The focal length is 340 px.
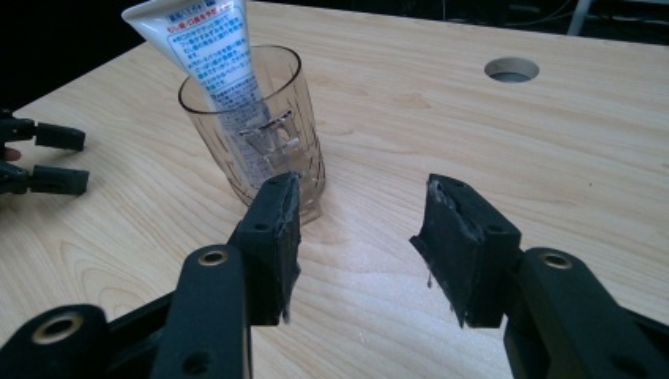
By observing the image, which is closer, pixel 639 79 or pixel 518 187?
pixel 518 187

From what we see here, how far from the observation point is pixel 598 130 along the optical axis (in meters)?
0.266

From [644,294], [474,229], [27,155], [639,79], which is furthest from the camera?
[27,155]

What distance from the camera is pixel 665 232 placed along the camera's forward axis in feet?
0.664

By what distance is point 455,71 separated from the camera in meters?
0.354

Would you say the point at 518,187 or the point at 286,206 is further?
the point at 518,187

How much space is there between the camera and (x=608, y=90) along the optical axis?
29.6 cm

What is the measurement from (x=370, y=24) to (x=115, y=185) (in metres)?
0.366

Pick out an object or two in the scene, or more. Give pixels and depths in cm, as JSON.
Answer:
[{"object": "tube", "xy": [207, 48], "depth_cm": 17.8}]

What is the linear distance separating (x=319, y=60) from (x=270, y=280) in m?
0.386

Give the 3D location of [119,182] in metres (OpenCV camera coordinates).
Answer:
(-0.203, -0.006, 0.322)

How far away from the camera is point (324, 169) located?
0.283 meters

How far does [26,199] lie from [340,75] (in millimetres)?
339

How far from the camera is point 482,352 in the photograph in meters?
0.176

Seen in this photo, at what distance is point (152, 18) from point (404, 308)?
0.658 ft

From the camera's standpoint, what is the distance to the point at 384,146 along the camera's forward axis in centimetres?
29.4

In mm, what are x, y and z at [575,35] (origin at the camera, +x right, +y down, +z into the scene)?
(929, -591, 1310)

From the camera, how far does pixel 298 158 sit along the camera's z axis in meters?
0.223
